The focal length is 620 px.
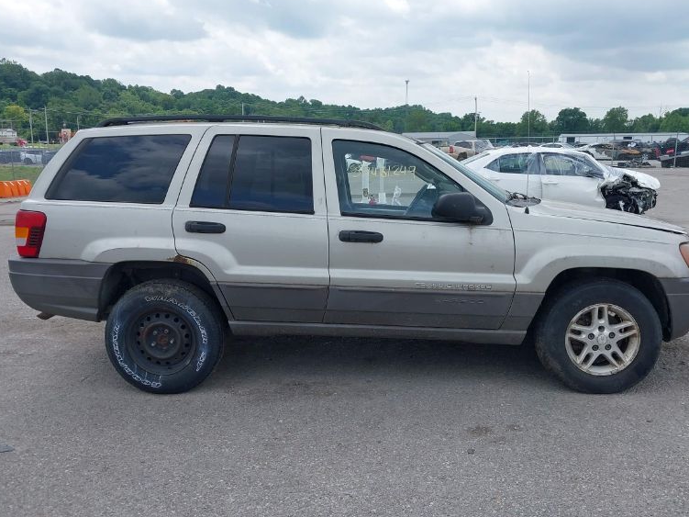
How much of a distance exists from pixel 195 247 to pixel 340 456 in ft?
5.66

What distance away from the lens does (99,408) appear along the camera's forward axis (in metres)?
4.17

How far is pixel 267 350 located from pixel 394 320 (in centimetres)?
146

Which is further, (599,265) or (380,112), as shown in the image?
(380,112)

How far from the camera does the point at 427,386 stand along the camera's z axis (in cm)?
445

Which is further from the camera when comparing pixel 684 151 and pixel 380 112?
pixel 380 112

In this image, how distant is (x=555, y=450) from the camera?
3526 mm

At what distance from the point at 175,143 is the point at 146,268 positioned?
92 cm

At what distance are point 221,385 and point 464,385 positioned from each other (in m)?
1.77

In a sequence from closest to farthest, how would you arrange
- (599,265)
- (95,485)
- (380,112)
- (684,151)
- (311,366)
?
(95,485) < (599,265) < (311,366) < (684,151) < (380,112)

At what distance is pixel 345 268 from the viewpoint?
13.7 ft

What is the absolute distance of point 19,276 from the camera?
444 centimetres

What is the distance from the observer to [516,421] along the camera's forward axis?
3.89 meters

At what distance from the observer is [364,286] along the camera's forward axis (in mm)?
4173

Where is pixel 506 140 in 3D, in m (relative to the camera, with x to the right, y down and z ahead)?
(12.48, -9.03, 47.10)

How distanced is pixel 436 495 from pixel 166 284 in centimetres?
236

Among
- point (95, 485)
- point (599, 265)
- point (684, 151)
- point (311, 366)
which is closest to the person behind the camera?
point (95, 485)

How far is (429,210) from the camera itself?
4.20 m

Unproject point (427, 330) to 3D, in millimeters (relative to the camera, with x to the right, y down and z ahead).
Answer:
(580, 496, 4275)

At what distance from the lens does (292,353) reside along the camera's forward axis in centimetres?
518

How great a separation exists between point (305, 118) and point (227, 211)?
98 centimetres

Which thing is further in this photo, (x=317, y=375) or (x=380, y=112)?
(x=380, y=112)

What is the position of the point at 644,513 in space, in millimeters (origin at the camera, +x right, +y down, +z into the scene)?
(1424, 1210, 2924)
